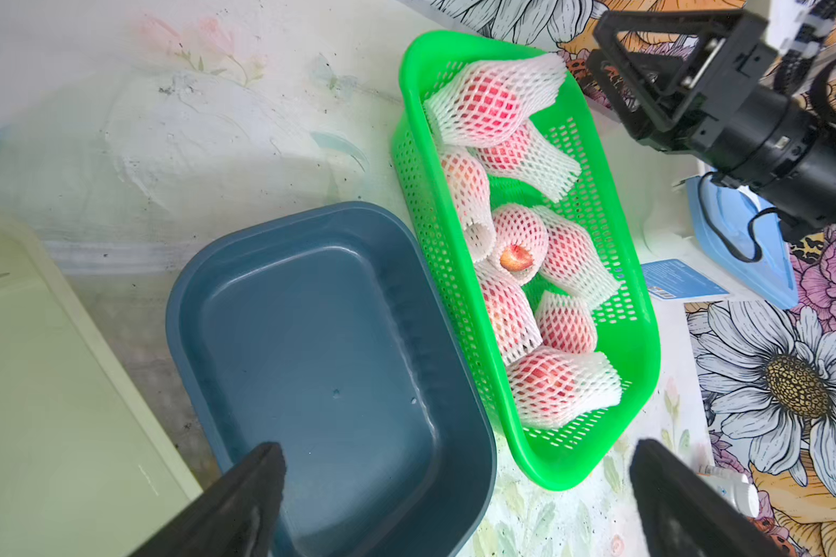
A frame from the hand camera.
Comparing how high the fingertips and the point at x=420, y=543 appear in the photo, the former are higher.
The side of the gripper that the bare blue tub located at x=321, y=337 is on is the left.
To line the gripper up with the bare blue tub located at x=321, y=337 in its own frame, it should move 0.11 m left and 0.09 m down.
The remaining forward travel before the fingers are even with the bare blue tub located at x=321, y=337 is 0.17 m.
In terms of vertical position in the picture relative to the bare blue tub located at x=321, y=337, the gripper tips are further down.
